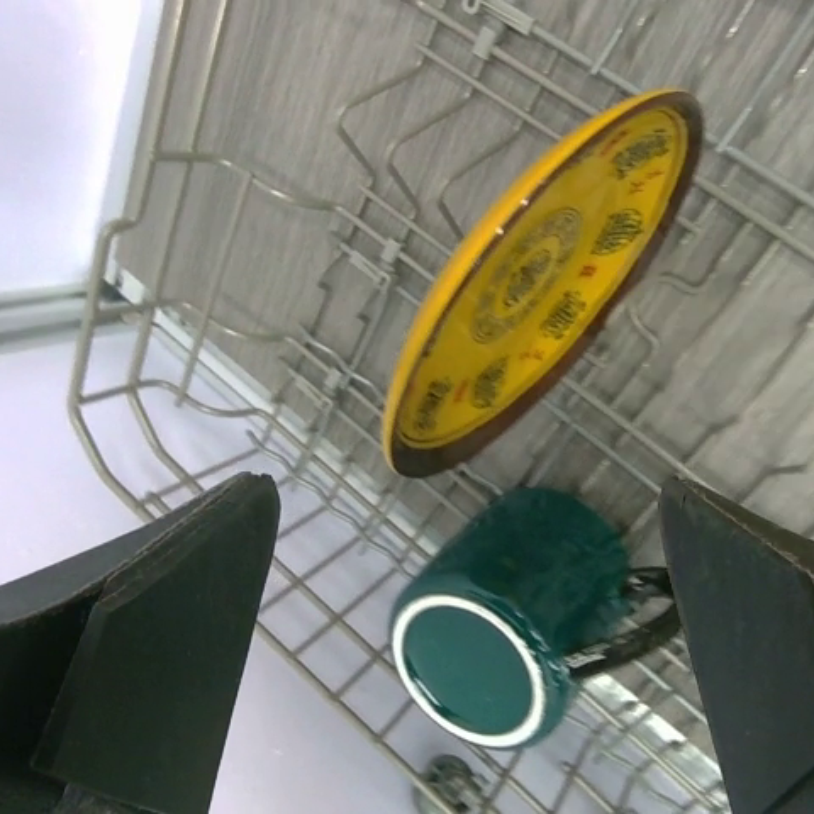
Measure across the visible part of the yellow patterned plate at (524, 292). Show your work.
Real size: about 13.7 cm
Opposite edges: (396, 470), (672, 90)
Apparent size = sqrt((672 - 396)^2 + (470 - 90)^2) = 470 px
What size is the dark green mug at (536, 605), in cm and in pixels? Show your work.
Real size: about 11.4 cm
Opposite edges: (415, 701), (620, 539)
Apparent size = sqrt((620 - 415)^2 + (701 - 539)^2) = 261 px
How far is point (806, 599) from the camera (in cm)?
8.6
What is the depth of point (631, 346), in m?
0.293
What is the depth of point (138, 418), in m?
0.409
